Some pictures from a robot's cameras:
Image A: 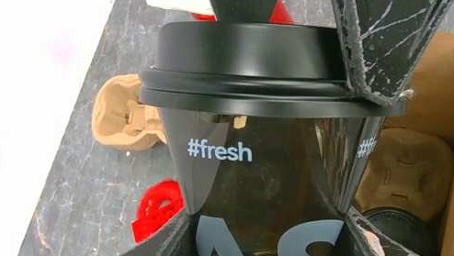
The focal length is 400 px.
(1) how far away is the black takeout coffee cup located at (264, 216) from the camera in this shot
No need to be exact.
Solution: About 107 mm.
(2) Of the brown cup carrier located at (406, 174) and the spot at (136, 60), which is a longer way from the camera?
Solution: I'd go with the spot at (136, 60).
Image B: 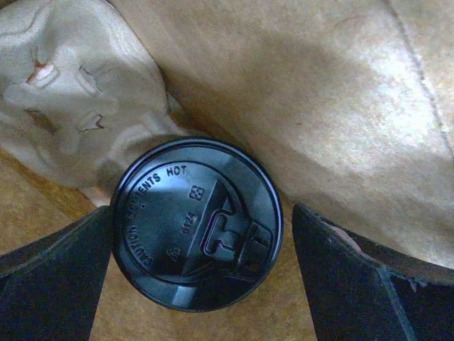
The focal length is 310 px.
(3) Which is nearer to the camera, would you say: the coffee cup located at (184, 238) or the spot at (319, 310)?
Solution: The closer one is the spot at (319, 310).
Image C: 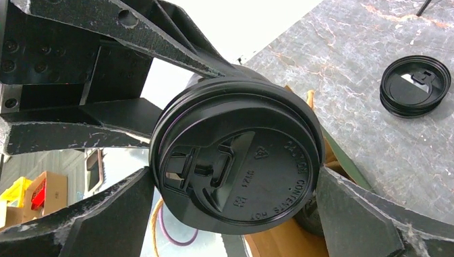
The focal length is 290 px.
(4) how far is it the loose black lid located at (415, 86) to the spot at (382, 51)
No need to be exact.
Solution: Around 123 mm.
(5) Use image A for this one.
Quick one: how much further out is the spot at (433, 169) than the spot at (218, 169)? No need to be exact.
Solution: I'd say 314 mm.
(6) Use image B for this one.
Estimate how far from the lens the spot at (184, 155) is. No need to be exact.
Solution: Depth: 145 mm.
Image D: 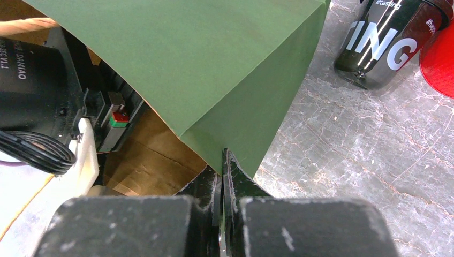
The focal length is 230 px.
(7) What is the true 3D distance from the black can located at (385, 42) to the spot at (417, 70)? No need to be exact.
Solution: My estimate is 94 mm.
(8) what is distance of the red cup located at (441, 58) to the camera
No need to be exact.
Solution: Looks like 249 mm.
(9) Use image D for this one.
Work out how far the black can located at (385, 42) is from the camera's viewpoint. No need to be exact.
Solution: About 235 mm.
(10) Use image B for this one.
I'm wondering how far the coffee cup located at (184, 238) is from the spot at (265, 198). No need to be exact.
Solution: It comes to 43 mm.
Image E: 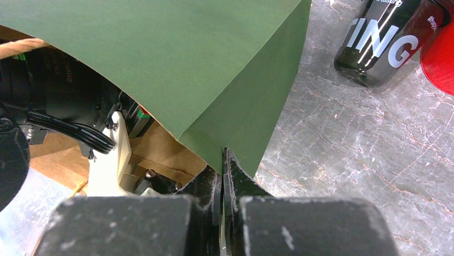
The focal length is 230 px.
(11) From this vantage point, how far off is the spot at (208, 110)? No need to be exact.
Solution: I'd say 121 mm.
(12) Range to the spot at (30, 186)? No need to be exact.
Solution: Close to 501 mm.
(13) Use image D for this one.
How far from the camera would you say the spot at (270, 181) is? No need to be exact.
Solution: Somewhere near 342 mm.
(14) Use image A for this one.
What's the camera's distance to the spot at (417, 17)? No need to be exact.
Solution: It's about 86 mm away.
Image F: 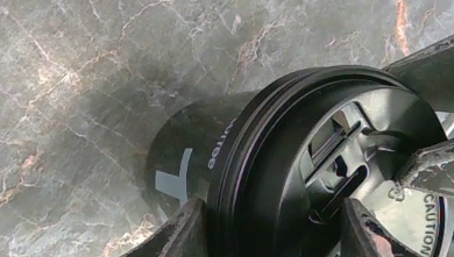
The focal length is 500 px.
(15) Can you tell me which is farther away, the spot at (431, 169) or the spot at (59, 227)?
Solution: The spot at (59, 227) is deeper.
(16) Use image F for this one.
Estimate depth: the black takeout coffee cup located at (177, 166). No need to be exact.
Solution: The black takeout coffee cup located at (177, 166) sits about 189 mm away.
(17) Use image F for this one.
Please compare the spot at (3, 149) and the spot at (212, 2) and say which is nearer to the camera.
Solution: the spot at (3, 149)
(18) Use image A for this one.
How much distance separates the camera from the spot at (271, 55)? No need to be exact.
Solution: 93 mm or so.
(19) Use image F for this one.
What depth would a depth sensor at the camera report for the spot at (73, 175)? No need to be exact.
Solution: The depth is 202 mm.
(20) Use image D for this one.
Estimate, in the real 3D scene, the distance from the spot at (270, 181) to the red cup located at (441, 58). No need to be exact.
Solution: I'd say 245 mm.
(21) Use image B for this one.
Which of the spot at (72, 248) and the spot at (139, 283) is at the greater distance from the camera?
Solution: The spot at (139, 283) is further.
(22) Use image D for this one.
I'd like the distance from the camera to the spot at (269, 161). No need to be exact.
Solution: Maybe 343 mm.
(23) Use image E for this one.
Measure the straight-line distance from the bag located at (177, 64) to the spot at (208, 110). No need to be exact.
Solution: My estimate is 33 mm.
